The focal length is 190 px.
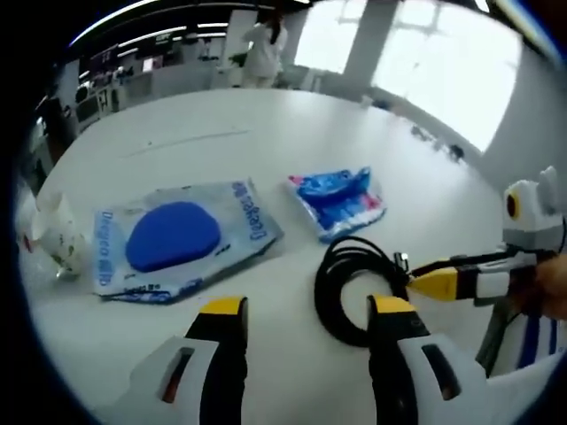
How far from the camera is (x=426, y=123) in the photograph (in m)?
1.61

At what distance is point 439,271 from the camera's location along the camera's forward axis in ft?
0.42

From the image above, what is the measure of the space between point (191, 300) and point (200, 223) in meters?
0.08

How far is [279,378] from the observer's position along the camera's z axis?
0.350 feet

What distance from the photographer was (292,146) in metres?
0.36

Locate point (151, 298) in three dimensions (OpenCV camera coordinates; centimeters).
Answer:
(-13.2, 7.1, 11.5)

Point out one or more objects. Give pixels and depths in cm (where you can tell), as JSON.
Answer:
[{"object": "smaller blue packet", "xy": [336, 199], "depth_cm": 23.9}, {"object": "coiled black cable", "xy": [358, 283]}]

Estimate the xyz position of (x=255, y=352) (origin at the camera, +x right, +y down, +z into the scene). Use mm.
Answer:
(-36, 107, 118)

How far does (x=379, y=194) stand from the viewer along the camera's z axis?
30.6 cm

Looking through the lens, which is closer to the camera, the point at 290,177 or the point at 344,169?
the point at 290,177

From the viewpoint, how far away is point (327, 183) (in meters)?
0.28

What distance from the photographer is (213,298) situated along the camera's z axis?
141mm

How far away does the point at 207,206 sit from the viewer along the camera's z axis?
19.1cm

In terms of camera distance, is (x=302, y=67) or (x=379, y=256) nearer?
(x=379, y=256)

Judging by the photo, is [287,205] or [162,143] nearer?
[287,205]

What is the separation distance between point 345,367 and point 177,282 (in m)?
0.16

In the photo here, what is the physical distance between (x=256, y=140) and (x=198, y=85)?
3.224ft

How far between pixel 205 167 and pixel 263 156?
102 millimetres
